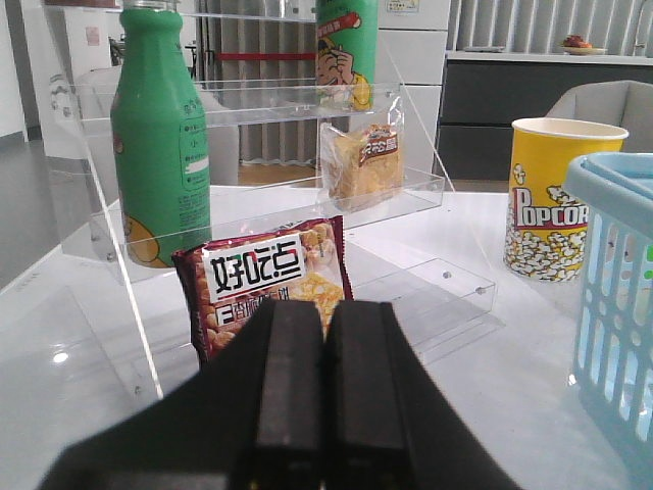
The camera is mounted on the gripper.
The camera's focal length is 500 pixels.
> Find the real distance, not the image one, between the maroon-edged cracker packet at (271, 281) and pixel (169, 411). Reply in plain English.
Roughly 30.0 centimeters in a straight line.
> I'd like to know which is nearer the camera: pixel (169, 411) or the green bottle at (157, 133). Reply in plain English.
It looks like pixel (169, 411) is nearer.
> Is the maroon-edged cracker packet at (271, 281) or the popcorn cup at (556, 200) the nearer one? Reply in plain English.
The maroon-edged cracker packet is nearer.
